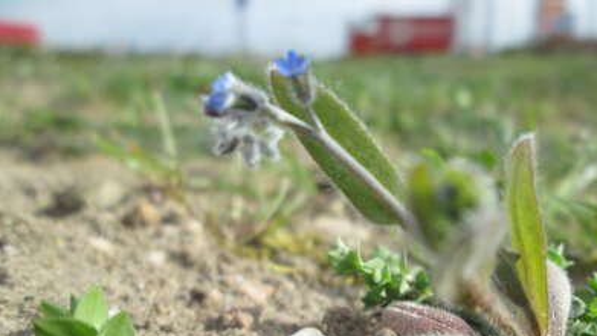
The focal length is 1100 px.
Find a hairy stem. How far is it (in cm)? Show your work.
Location: (348, 164)
Opposite edges: (267, 104), (419, 229)
Size in the image = sqrt((419 - 267)**2 + (229 - 104)**2) = 197 px
Real size ~ 1.9 cm
Distance from the camera = focal length * real size / size in the image = 1100 * 1.9 / 197 = 10.6 cm
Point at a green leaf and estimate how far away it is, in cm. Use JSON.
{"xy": [529, 228], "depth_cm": 10.9}
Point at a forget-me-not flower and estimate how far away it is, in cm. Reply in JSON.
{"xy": [242, 119], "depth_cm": 10.5}
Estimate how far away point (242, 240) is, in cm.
16.2
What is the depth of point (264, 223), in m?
0.164
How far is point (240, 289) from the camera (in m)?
0.146
